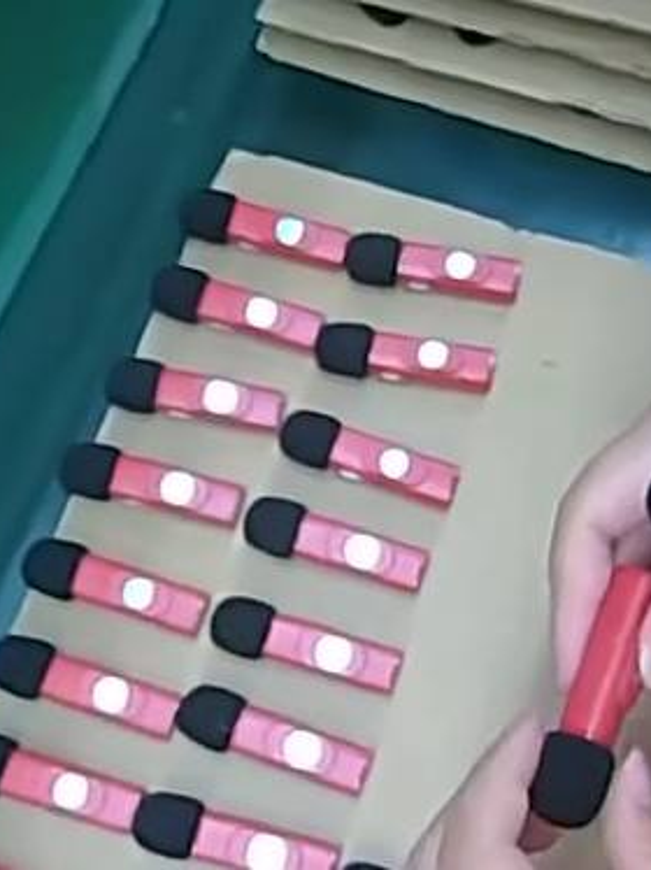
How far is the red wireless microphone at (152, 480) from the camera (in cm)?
48.4
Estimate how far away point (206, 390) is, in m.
0.487
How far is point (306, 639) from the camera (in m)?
0.456
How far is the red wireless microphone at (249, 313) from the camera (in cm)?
50.6
